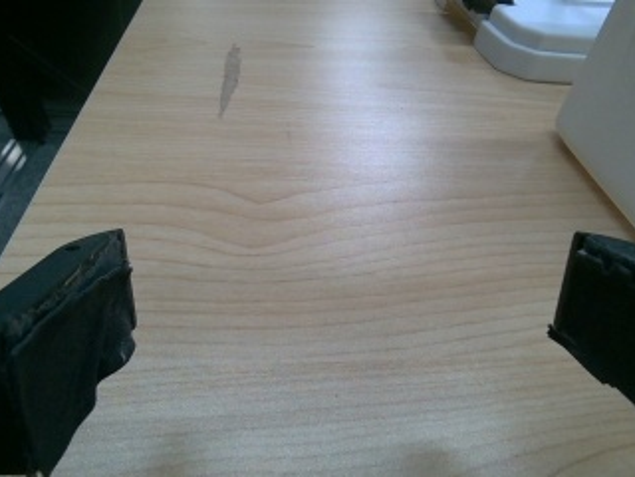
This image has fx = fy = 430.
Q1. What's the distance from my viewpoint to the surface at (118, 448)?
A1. 12.4 cm

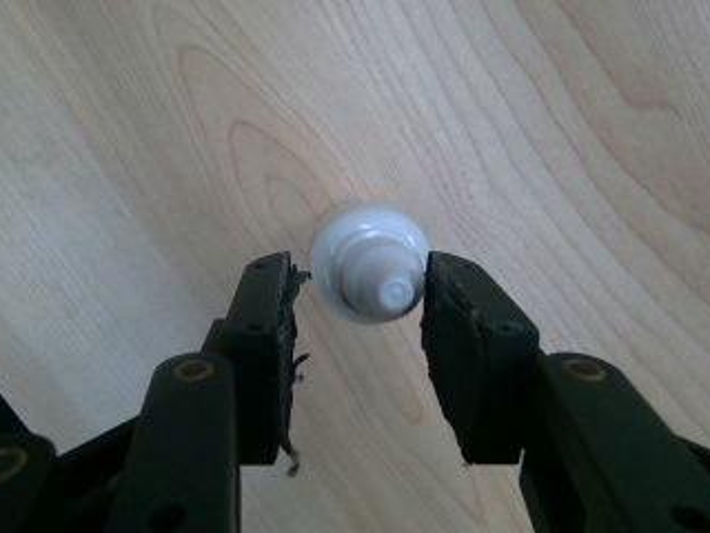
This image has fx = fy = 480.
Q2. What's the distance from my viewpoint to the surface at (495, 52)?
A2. 16.1 cm

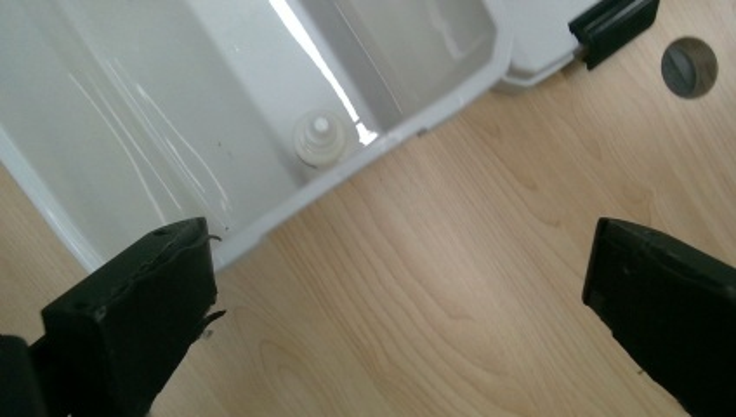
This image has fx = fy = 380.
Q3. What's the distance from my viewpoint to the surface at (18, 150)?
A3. 12.4 cm

